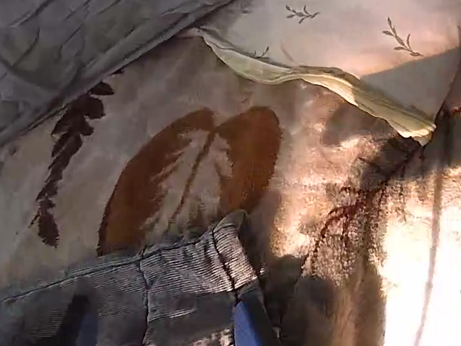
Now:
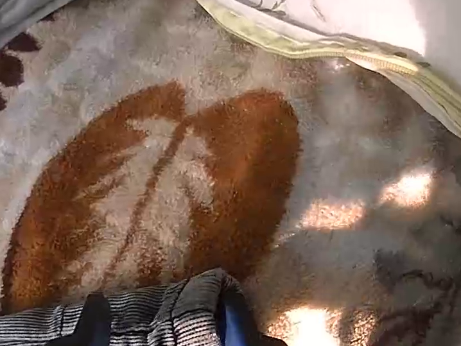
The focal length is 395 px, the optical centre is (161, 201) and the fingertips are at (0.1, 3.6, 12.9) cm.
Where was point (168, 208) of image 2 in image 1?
[206, 180]
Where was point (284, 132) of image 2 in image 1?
[271, 129]
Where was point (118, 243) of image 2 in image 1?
[176, 204]
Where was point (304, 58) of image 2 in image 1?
[280, 83]
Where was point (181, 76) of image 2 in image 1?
[210, 103]
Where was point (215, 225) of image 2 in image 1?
[234, 185]
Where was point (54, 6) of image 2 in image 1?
[123, 63]
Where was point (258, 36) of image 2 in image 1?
[253, 74]
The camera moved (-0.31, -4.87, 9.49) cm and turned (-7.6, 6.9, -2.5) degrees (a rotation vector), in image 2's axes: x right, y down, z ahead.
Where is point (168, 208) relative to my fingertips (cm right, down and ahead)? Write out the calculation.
Same point in image 1: (206, 180)
Lens distortion: small
With the camera's turn undone = (206, 180) rotated by (7.6, -6.9, 2.5) degrees = (161, 128)
Shift in y = 128 - 208 = -80 px
Pixels from centre = 128 - 201 = -73 px
Depth = (focal length · move down - pixels from centre · move ahead) / shift = (395 · (-4.87) - (-73) · 9.49) / (-80) = (-1923.65 - (-692.77)) / (-80) = -1230.88 / (-80) = 15.4 cm
Right of the camera = (x - centre x) · depth / focal length = (168 - 161) · 15.4 / 395 = 0.3 cm
Down from the camera = (y - centre y) · depth / focal length = (208 - 201) · 15.4 / 395 = 0.3 cm
From the fingertips = (right, down, depth) - fingertips = (0.3, 0.3, 15.4) - (0.1, 3.6, 12.9) = (0.2, -3.3, 2.5) cm
Between the fingers? no
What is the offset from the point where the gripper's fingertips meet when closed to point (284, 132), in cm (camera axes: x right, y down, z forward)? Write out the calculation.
Same point in image 1: (271, 129)
Lens distortion: small
With the camera's turn undone = (271, 129) rotated by (7.6, -6.9, 2.5) degrees = (228, 80)
Shift in x = 228 - 284 = -56 px
Pixels from centre = 228 - 161 = 67 px
Depth = (focal length · move right - pixels from centre · move ahead) / shift = (395 · (-0.31) - 67 · 9.49) / (-56) = (-122.45 - 635.83) / (-56) = -758.28 / (-56) = 13.5 cm
Right of the camera ≈ 4.4 cm
Down from the camera ≈ -2.5 cm
From the fingertips = (right, down, depth) - fingertips = (4.4, -2.5, 13.5) - (0.1, 3.6, 12.9) = (4.3, -6.1, 0.6) cm
Between the fingers? no
